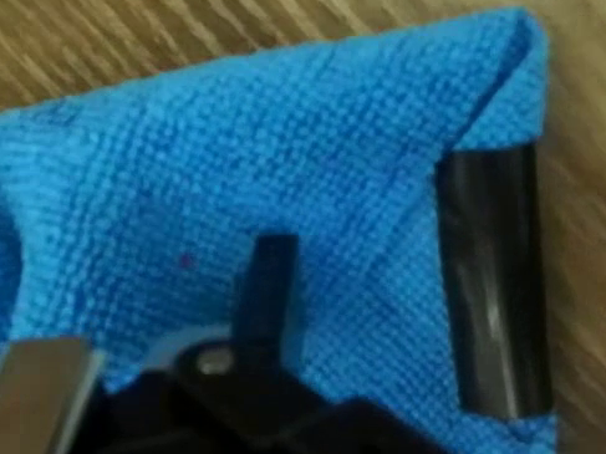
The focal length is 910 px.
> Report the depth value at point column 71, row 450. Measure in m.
0.103m.
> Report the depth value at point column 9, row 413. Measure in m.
0.107m.
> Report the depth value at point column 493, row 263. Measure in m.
0.152m.
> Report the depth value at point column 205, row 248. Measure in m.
0.151m.
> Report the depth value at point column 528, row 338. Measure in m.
0.155m.
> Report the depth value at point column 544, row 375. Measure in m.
0.158m.
